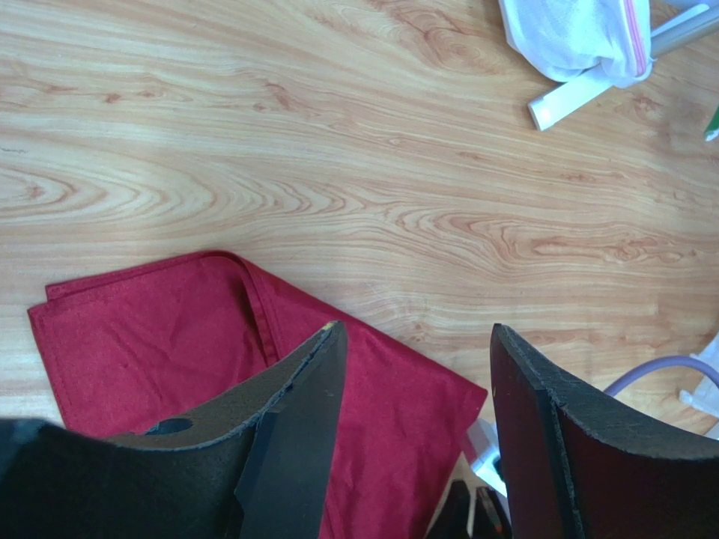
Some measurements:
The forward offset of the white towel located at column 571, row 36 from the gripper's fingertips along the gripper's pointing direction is 37 centimeters.
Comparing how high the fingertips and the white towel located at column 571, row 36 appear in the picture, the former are lower.
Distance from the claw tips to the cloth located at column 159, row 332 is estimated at 25 centimeters.
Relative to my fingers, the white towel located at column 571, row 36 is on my right.
